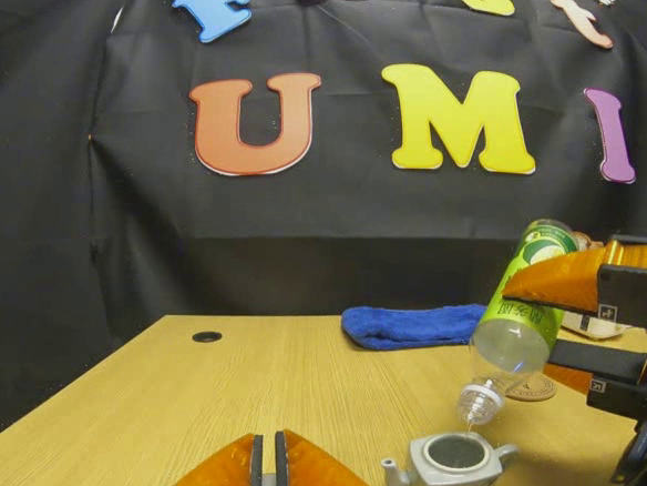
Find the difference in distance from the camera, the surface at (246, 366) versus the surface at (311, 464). About 366 mm
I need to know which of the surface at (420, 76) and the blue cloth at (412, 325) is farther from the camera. The surface at (420, 76)
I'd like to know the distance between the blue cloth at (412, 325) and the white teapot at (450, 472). About 441 mm
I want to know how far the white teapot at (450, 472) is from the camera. About 163 mm
